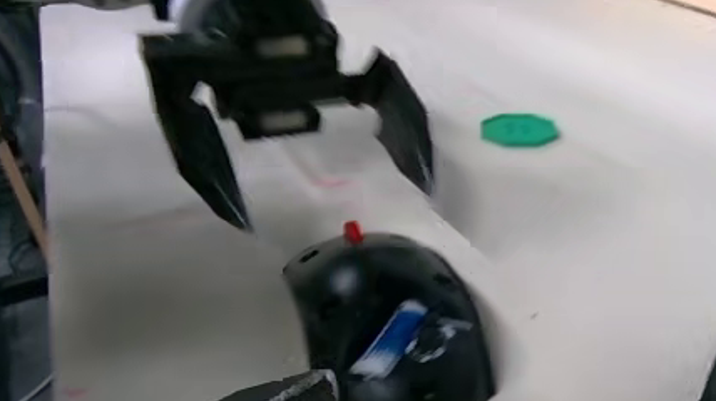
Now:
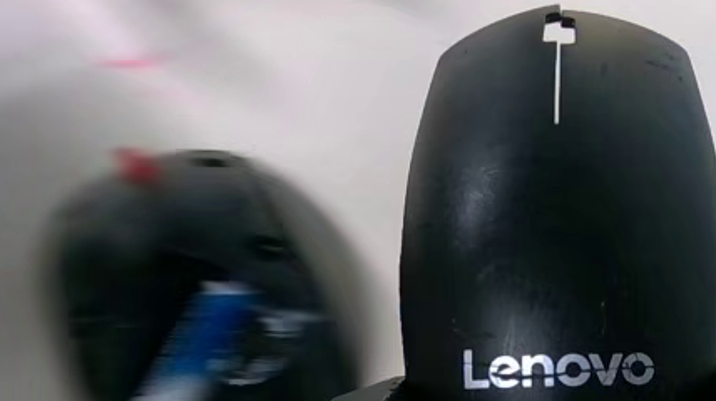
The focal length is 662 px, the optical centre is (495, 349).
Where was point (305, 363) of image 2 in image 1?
[464, 354]
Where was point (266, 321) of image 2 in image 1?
[440, 325]
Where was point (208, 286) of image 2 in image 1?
[404, 301]
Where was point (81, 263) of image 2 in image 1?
[319, 283]
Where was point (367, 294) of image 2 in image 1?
[497, 332]
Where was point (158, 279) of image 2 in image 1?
[372, 294]
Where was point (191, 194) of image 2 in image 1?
[392, 251]
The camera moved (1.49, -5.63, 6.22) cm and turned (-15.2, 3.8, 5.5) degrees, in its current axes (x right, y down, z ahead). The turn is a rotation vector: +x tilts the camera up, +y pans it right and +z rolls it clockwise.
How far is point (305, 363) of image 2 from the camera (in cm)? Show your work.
Same point in image 1: (464, 354)
Lens distortion: small
With the camera's turn undone = (464, 354) rotated by (15.2, -3.8, -5.5) degrees = (410, 180)
Disparity in y = 180 − 363 = -183 px
Pixels from centre = 180 − 349 = -169 px
Depth = (focal length × move down − pixels from centre × move ahead) ÷ disparity = (662 × (-5.63) − (-169) × 6.22) ÷ (-183) = (-3727.06 − (-1051.18)) ÷ (-183) = -2675.88 ÷ (-183) = 14.6 cm
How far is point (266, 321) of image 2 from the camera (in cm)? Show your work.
Same point in image 1: (440, 325)
Lens distortion: small
With the camera's turn undone = (440, 325) rotated by (15.2, -3.8, -5.5) degrees = (381, 150)
Disparity in y = 150 − 321 = -171 px
Pixels from centre = 150 − 349 = -199 px
Depth = (focal length × move down − pixels from centre × move ahead) ÷ disparity = (662 × (-5.63) − (-199) × 6.22) ÷ (-171) = (-3727.06 − (-1237.78)) ÷ (-171) = -2489.28 ÷ (-171) = 14.6 cm
